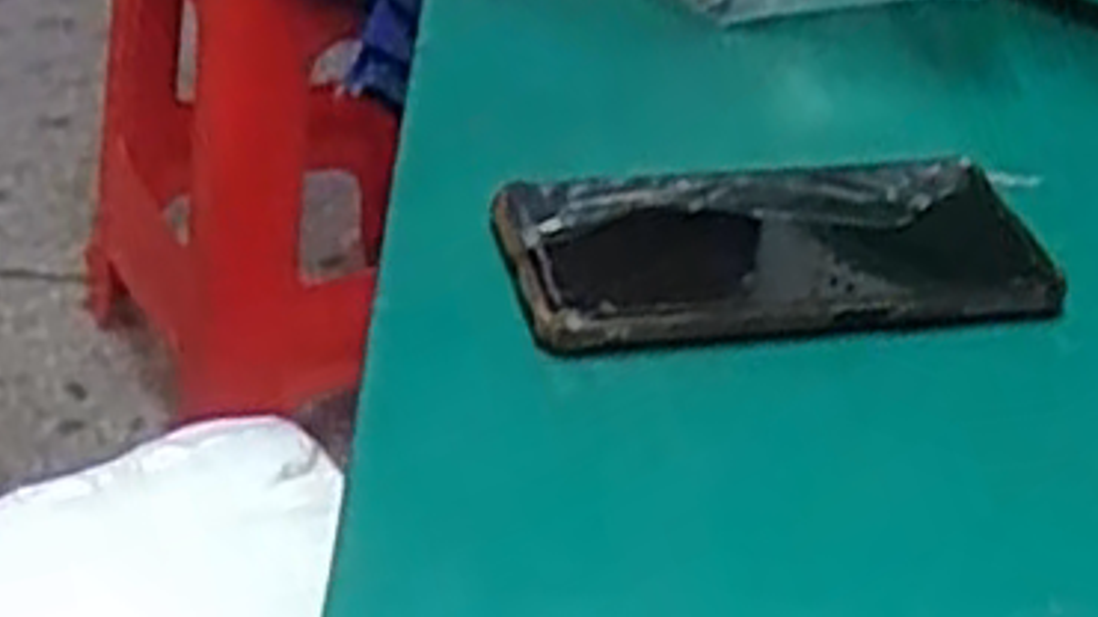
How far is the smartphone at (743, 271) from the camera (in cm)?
55.3
